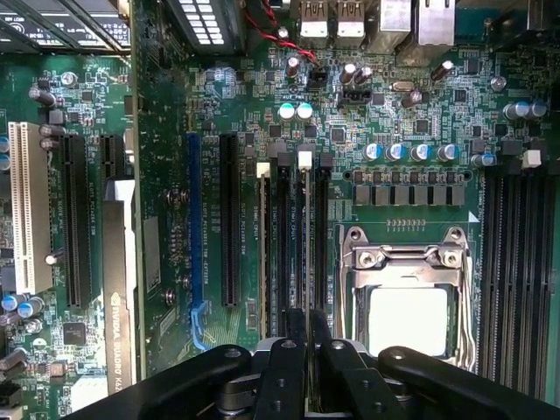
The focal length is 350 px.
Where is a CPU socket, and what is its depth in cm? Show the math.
Pixel: (409, 307)
Opposite edges: (339, 298), (471, 298)
Span in pixels = 471 − 339 = 132 px
Actual span ≈ 7.3 cm
Distance from the camera = focal length × actual span / span in pixels = 350 × 7.3 / 132 = 19.4 cm
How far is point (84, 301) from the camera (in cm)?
18.2
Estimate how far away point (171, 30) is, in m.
0.14
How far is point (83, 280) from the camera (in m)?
0.18
